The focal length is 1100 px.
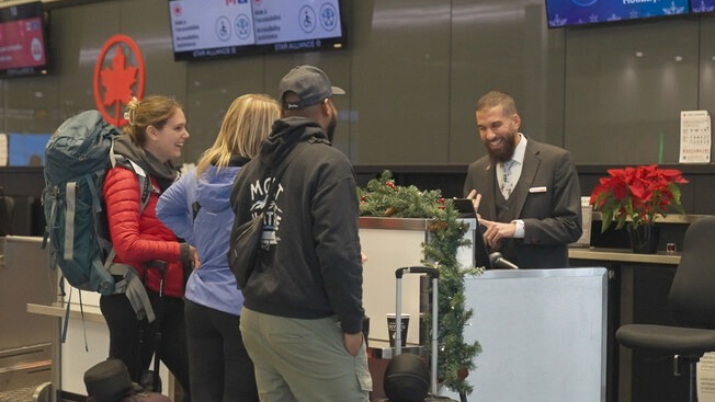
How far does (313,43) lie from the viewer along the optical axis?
24.2 feet

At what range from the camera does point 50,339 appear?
585 cm

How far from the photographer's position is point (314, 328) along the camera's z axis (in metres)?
2.71

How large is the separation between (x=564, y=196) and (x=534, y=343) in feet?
2.52

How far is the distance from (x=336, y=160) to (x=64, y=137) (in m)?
1.60

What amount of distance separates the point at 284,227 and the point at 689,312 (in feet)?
7.88

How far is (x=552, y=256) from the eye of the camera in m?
4.20

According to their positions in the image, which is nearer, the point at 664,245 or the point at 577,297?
the point at 577,297

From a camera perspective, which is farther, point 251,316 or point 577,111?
point 577,111

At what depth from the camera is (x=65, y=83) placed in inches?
368

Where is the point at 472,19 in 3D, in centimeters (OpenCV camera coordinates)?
(70, -111, 670)

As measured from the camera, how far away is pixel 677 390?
4846 millimetres

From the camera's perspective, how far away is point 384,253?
3.51m

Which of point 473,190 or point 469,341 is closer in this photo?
point 469,341

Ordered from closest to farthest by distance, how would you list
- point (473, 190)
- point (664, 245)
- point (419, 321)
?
point (419, 321)
point (473, 190)
point (664, 245)

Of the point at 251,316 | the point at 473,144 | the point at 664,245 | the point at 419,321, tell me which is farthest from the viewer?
the point at 473,144

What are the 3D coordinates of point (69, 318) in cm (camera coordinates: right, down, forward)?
(-126, 51, 480)

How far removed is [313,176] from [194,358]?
95 centimetres

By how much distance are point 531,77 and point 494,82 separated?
28 centimetres

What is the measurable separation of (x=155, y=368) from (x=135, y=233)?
1.82 feet

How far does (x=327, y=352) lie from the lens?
2.72 meters

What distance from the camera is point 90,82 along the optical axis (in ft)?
30.0

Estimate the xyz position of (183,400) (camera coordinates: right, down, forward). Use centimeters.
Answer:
(-62, 71, 389)
